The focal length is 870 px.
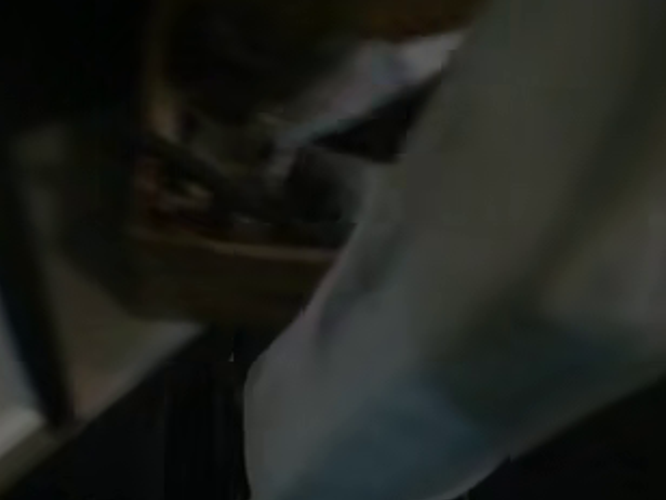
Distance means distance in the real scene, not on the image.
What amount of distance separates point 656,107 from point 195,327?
0.760 m

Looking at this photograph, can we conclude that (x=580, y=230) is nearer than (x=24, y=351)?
Yes

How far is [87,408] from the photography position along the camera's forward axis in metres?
0.737

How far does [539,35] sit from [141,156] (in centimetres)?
68.6

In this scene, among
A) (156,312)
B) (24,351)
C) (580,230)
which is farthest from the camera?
(156,312)

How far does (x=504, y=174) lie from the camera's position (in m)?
0.078

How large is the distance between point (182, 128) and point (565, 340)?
0.744 m

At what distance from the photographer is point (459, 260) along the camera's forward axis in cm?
8.2

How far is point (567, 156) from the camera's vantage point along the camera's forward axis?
0.245 feet

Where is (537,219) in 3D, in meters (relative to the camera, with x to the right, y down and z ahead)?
(0.017, -0.002, 0.077)

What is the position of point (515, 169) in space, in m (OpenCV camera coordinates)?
(0.016, -0.007, 0.077)

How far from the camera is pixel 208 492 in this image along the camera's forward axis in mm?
75

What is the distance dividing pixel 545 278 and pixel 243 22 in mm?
815

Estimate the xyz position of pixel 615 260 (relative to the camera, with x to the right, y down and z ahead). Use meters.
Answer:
(0.024, 0.001, 0.076)

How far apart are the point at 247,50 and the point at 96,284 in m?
0.270

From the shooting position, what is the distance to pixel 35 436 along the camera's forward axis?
70.2cm

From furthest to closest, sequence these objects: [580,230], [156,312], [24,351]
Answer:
[156,312] → [24,351] → [580,230]

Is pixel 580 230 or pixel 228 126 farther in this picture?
pixel 228 126

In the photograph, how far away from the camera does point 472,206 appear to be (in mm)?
81

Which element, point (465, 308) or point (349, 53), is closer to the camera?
point (465, 308)

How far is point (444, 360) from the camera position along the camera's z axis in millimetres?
86

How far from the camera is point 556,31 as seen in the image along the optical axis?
0.073 meters
